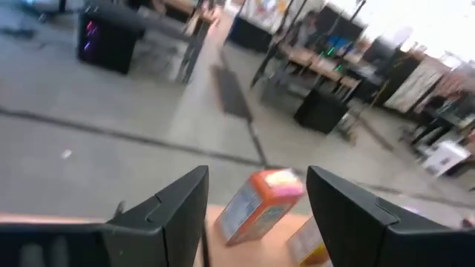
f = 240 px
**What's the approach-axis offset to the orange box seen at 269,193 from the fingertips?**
14.9 cm

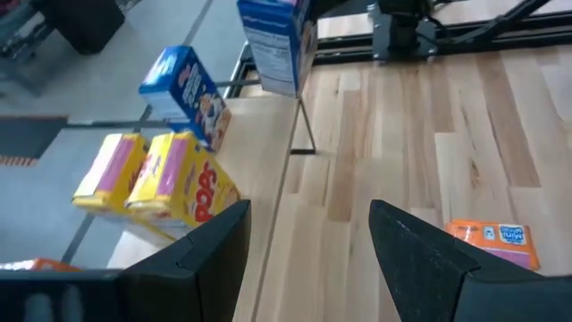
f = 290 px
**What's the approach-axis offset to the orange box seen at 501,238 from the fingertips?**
14.4 cm

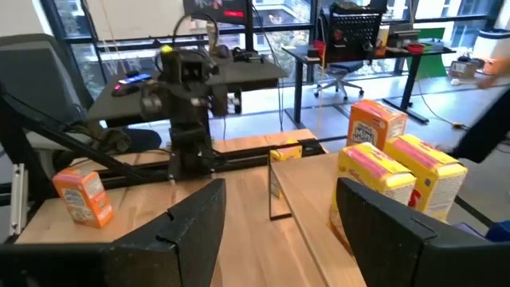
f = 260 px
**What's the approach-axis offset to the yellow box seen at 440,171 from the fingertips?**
13.3 cm

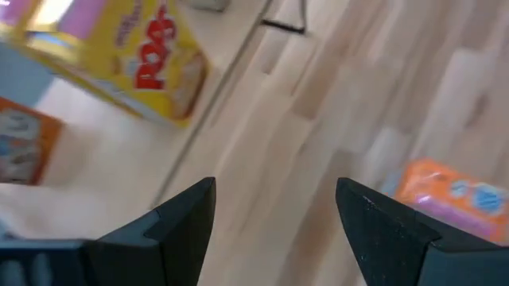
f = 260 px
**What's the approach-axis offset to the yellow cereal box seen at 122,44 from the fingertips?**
6.6 cm

